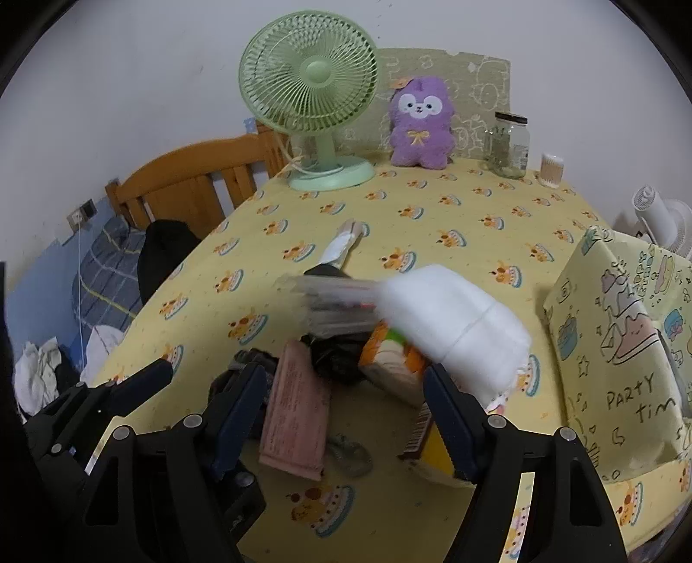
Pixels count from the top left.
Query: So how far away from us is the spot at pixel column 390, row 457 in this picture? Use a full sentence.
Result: Looking through the camera, the spot at pixel column 390, row 457 is about 13.9cm away.
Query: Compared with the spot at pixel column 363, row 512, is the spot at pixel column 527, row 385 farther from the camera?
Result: yes
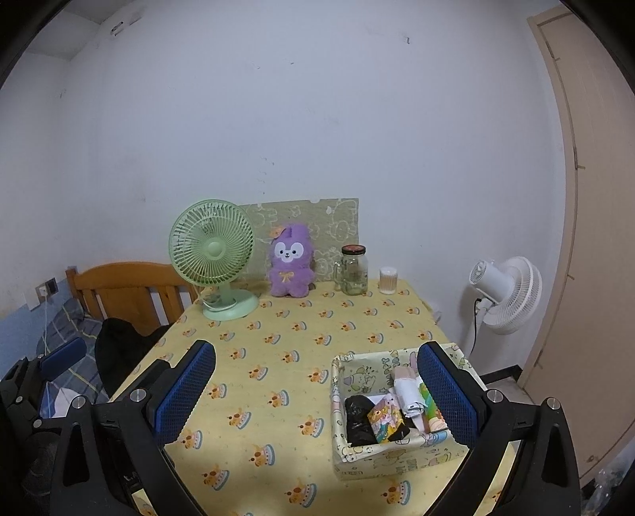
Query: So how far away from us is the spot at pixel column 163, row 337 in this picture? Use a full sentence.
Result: Looking through the camera, the spot at pixel column 163, row 337 is about 53.8cm away.
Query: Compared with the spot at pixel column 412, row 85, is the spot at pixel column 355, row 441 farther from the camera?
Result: no
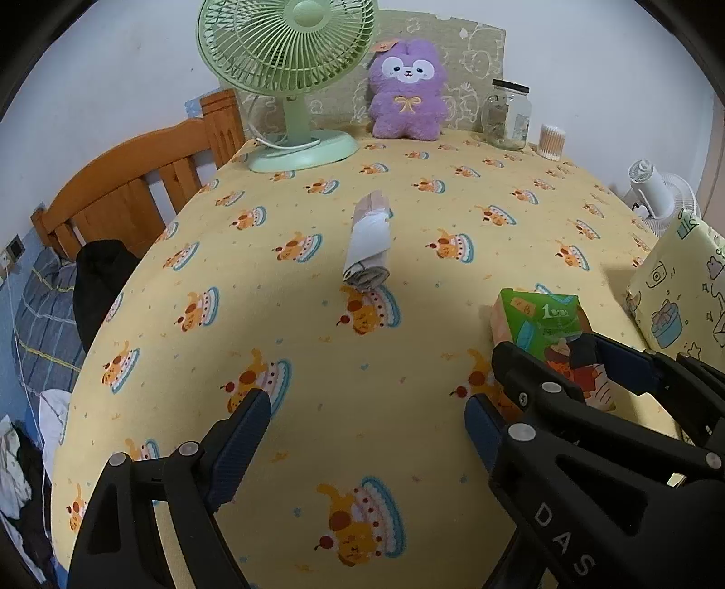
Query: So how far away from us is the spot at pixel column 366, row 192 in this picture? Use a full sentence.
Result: Looking through the camera, the spot at pixel column 366, row 192 is about 26.4cm away.
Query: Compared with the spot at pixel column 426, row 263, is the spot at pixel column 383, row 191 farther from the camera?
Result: yes
